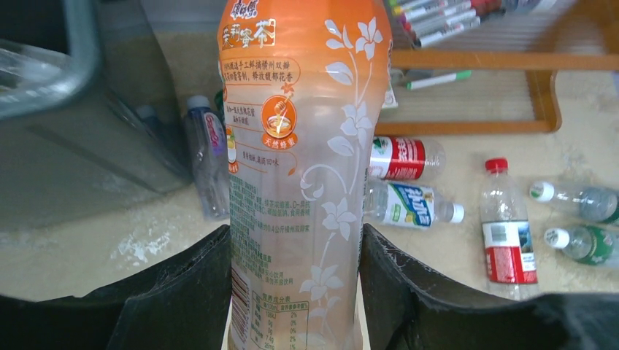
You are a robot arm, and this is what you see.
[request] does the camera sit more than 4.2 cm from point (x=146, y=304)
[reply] Yes
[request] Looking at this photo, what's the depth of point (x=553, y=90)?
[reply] Measured from the camera, point (x=553, y=90) is 54.2 cm away.
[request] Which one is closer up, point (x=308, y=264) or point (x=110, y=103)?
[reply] Of point (x=308, y=264) and point (x=110, y=103), the one in front from the camera's view is point (x=308, y=264).
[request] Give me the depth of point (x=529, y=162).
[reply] The camera is separated from point (x=529, y=162) by 55.5 cm.
